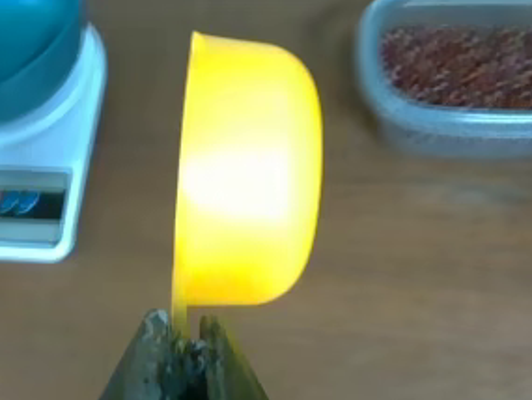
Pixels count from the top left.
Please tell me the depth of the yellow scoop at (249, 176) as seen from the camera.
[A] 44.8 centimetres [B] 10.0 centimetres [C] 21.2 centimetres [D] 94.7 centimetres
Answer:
B
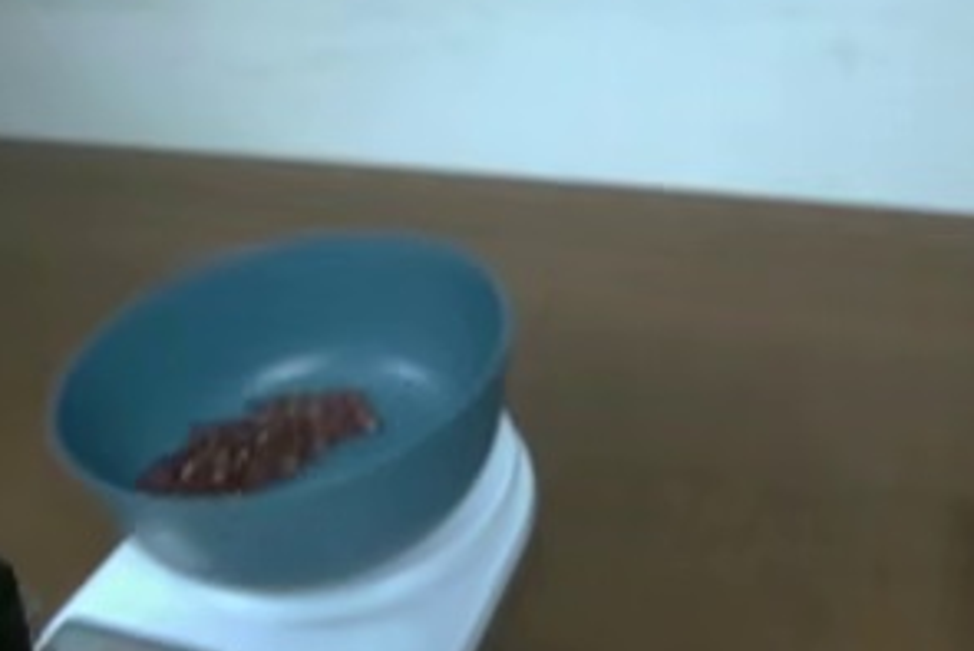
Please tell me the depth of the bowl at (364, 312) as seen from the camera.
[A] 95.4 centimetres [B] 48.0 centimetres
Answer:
B
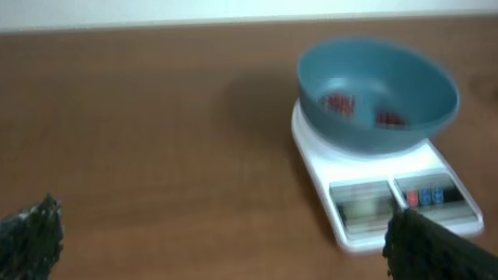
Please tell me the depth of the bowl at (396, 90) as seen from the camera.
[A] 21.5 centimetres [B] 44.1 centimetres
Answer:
B
